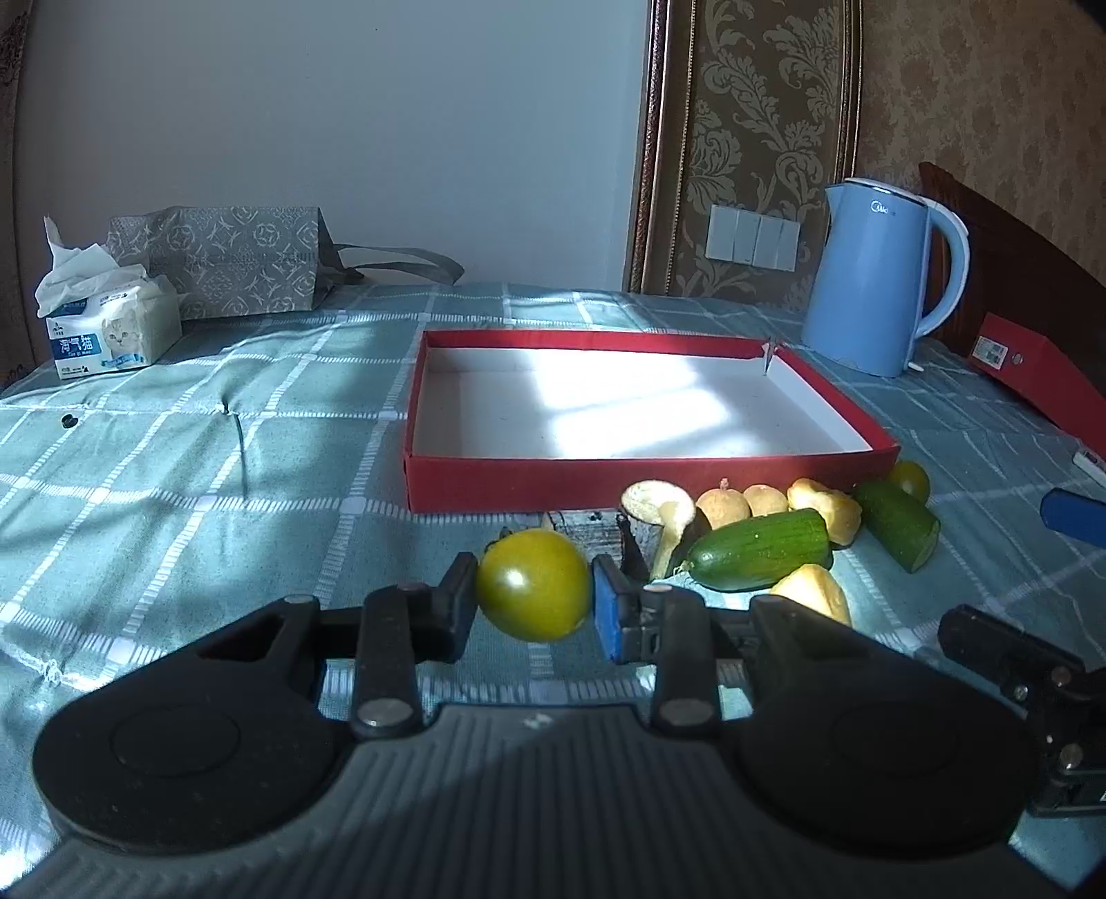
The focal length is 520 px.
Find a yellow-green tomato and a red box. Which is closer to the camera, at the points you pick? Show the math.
Yellow-green tomato: at (531, 579), depth ≈ 12.8 cm
Red box: at (516, 420), depth ≈ 34.3 cm
Comparison: 12.8 < 34.3
Answer: yellow-green tomato
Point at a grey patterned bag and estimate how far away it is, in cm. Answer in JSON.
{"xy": [232, 260], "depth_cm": 48.0}
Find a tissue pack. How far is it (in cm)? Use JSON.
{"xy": [121, 329], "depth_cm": 36.0}
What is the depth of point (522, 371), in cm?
40.6
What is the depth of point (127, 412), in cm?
31.6
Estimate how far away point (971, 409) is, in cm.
47.6
